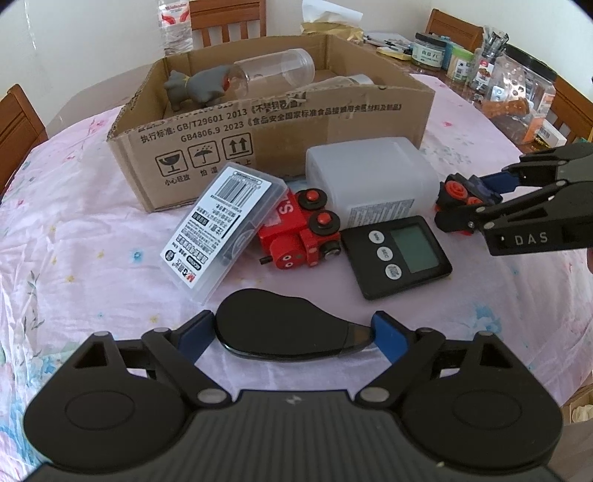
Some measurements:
Q: To guide a person at the camera from the red toy train car to the grey toy animal, do I say go right or left?
A: left
Q: If the image were rotated 180 degrees, which side of the black digital timer would the grey toy animal be on, right or left?
A: right
Q: If every pixel's y is replaced by the image height minus y, which side of the black digital timer does the red toy train car land on, right or left?
A: left
Q: Of the red toy train car and the grey toy animal, is the grey toy animal the one that isn't nearer the camera?
A: yes
